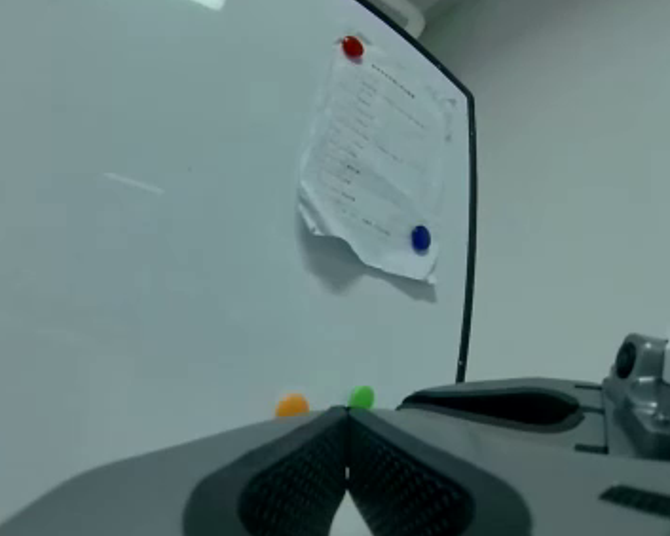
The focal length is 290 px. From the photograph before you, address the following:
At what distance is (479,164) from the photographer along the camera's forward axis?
115.2 cm

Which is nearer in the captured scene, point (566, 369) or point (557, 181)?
point (566, 369)

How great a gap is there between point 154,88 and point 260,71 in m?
0.100

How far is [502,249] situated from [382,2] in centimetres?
135.7

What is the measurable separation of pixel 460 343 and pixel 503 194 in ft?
3.029

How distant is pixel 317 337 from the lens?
0.816 ft

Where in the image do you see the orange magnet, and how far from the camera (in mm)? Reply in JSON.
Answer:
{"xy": [293, 402], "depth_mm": 227}

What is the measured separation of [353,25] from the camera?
12.20 inches

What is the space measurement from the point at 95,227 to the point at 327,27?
1.073 feet

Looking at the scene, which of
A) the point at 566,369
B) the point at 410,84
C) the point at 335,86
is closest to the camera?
the point at 335,86

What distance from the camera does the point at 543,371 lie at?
0.772m

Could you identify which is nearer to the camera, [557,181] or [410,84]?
[410,84]

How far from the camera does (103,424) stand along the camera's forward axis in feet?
0.492

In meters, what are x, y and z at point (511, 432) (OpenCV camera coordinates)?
(0.075, 0.071, 0.101)

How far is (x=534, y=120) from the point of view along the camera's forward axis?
0.959m

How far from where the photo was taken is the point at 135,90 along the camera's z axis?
0.572 ft

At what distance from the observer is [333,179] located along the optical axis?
0.883 feet

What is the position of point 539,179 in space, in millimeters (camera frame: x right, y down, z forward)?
(769, -332, 913)
